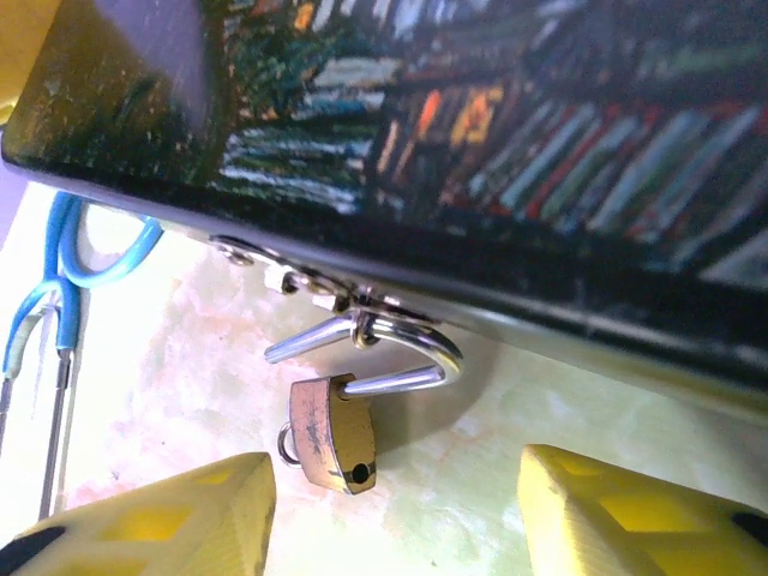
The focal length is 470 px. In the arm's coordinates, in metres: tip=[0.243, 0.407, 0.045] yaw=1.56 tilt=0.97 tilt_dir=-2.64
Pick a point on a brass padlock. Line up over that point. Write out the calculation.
Brass padlock: pixel (331, 435)
Spot straight below the gripper: (469, 470)
Offset right in the picture ≈ -0.026 m
Offset up in the picture ≈ 0.009 m
Picture right, in the arm's axes = (cos(yaw), sin(yaw)) = (cos(1.56), sin(1.56)) = (0.011, 1.000)
Picture up, in the arm's axes = (-sin(yaw), cos(yaw)) = (-1.000, 0.011)
Move = offset right · picture right + offset up · picture up = -0.026 · (0.011, 1.000) + 0.009 · (-1.000, 0.011) = (-0.009, -0.026) m
New position = tip + move = (0.243, 0.407) + (-0.009, -0.026) = (0.234, 0.381) m
Length of the move = √((-0.009)² + (-0.026)²) = 0.028 m
Lined up to begin with (within 0.02 m)? 0.028 ≥ 0.02, so no
